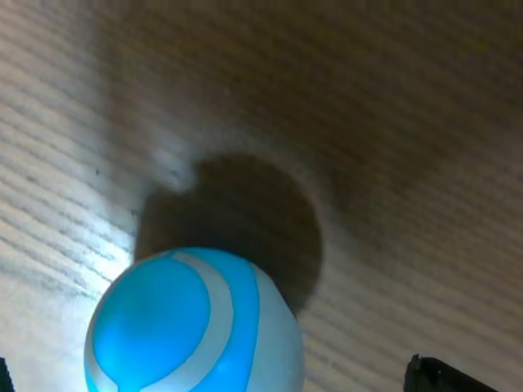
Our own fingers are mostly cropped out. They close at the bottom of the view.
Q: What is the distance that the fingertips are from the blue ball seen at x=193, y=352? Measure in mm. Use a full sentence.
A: The distance from the fingertips to the blue ball seen at x=193, y=352 is 10 millimetres.
